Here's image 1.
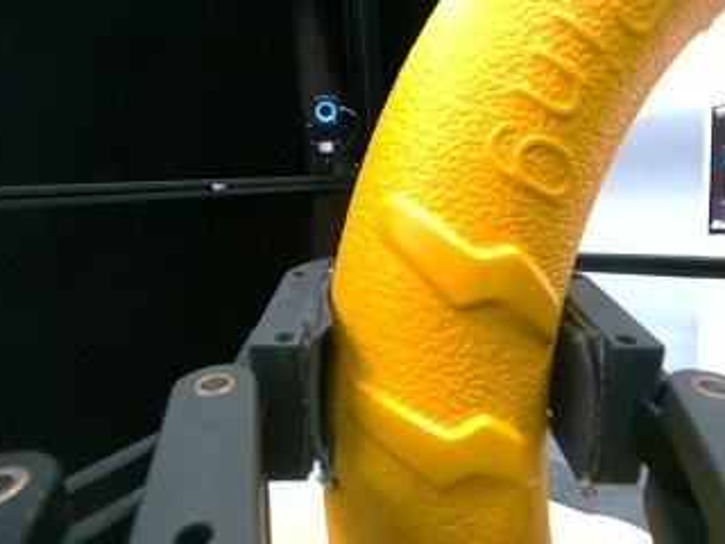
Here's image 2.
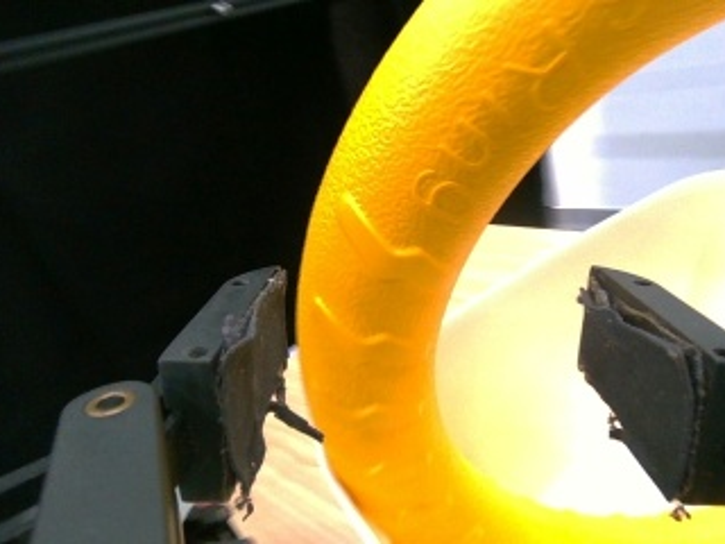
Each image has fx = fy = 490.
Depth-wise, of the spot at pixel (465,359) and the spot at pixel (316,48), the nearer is the spot at pixel (465,359).
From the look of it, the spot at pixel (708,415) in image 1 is 6.0 centimeters from the camera.
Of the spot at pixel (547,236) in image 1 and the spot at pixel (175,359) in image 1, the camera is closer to the spot at pixel (547,236) in image 1.
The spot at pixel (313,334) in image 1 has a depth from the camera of 7.7 centimeters.
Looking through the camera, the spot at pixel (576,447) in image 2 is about 25.6 centimeters away.
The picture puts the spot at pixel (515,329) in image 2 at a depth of 22.3 centimeters.
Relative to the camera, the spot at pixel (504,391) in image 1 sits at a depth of 7.3 centimeters.
